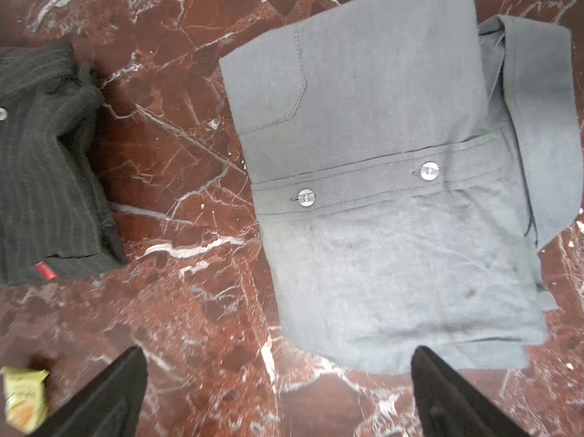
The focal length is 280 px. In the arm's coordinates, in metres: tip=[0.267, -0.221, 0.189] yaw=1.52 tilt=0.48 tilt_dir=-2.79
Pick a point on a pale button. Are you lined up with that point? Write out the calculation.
Pale button: at (429, 171)
Spot straight below the gripper: (307, 274)
Offset right in the image ≈ 0.084 m
Offset up in the image ≈ 0.072 m
Image right, in the arm's axes = (cos(yaw), sin(yaw)) = (cos(1.52), sin(1.52)) = (0.051, 0.999)
Image up, in the arm's axes = (-sin(yaw), cos(yaw)) = (-0.999, 0.051)
Move = offset right × image right + offset up × image up = 0.084 × (0.051, 0.999) + 0.072 × (-0.999, 0.051) = (-0.068, 0.088) m
Target = tip + move = (0.267, -0.221) + (-0.068, 0.088) = (0.199, -0.133) m
Distance to move = √((-0.068)² + 0.088²) = 0.111 m
Lined up (within 0.02 m)? 0.111 ≥ 0.02, so no
